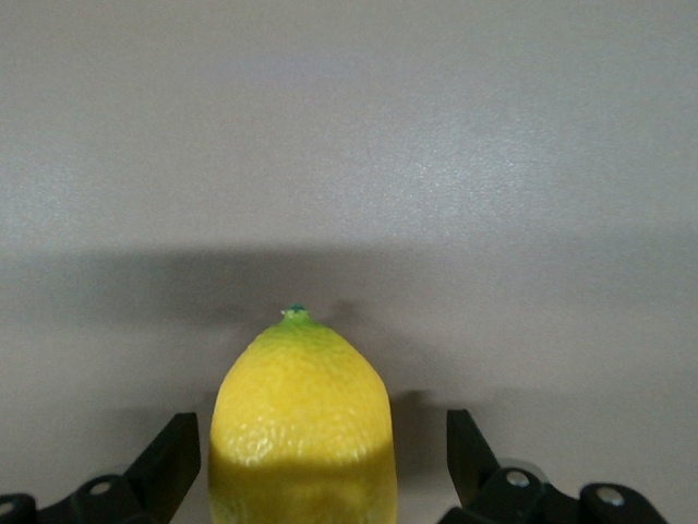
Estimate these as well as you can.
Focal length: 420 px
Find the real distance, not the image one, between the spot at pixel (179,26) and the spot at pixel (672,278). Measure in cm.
21.2 centimetres
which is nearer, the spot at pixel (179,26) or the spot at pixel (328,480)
the spot at pixel (328,480)
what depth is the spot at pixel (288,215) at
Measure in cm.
16.2 centimetres
